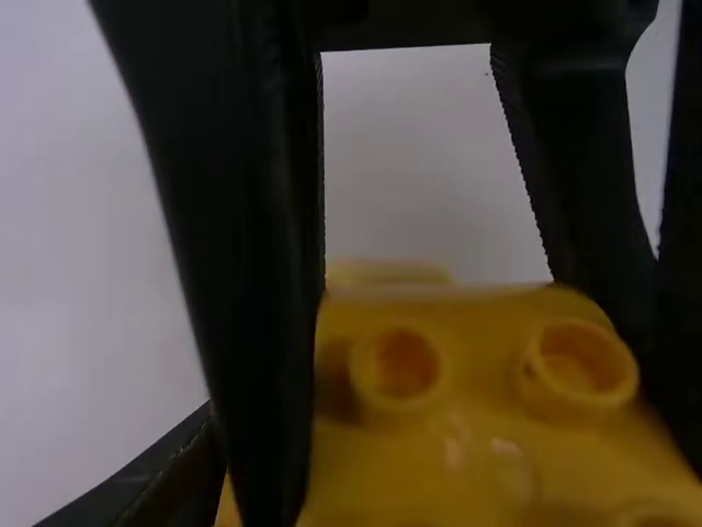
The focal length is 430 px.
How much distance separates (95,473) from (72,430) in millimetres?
13

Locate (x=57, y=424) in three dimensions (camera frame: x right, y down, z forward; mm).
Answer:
(-73, 38, 103)

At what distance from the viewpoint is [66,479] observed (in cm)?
9.5

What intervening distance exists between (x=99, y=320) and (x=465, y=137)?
0.15 meters

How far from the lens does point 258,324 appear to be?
0.110ft

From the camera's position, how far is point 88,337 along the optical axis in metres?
0.12

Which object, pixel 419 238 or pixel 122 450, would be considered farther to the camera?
pixel 419 238

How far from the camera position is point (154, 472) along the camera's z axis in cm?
6.0

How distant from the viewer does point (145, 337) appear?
4.64 inches

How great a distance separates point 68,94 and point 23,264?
112mm

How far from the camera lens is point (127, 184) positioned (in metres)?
0.16

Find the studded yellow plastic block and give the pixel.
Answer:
(471,374)

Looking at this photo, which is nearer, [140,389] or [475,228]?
[140,389]

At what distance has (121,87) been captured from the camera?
209mm

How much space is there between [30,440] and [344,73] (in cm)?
19.5

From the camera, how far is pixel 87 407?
4.14 inches

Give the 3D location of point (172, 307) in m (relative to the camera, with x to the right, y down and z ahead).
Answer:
(-0.055, 0.012, 0.124)
